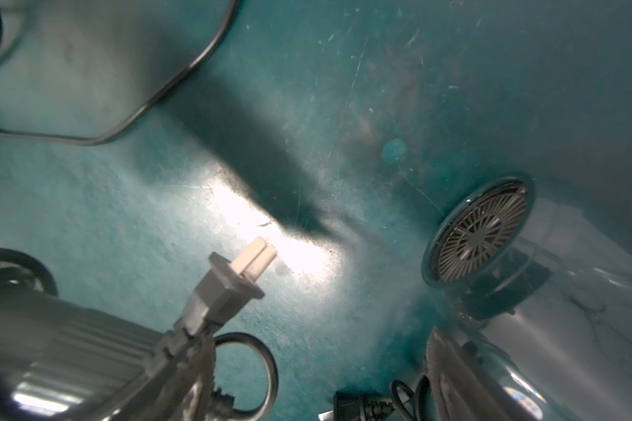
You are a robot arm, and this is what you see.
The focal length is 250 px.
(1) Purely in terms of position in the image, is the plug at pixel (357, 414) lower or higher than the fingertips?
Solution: lower
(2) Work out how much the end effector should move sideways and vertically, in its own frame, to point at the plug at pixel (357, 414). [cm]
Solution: right: 2.9 centimetres and down: 12.9 centimetres
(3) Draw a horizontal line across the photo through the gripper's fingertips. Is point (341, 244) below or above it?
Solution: above
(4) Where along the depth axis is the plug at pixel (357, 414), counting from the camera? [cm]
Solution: 18.9 centimetres
